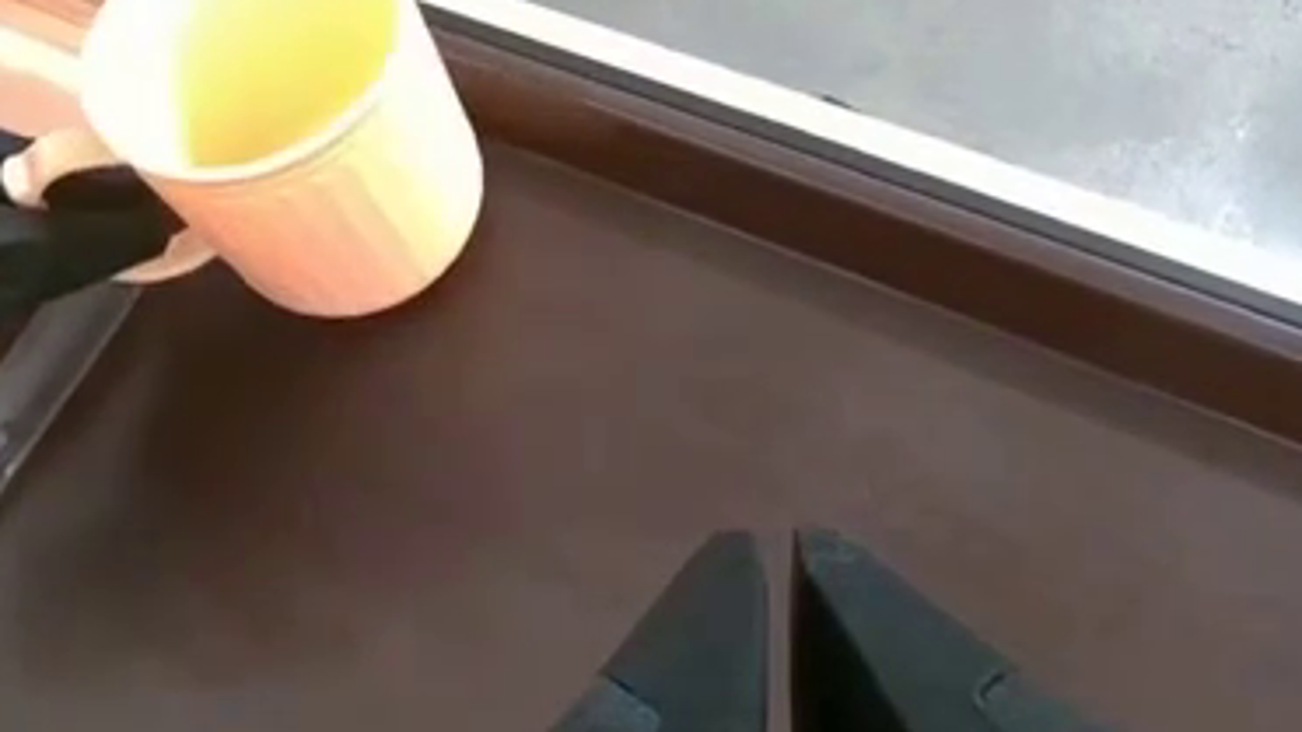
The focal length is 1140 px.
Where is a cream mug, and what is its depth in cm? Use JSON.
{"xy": [267, 96], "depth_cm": 31.5}
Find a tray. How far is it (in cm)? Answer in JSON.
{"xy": [313, 537], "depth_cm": 32.7}
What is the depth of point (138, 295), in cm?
36.7
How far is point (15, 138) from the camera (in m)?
0.305
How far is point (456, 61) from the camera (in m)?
0.363
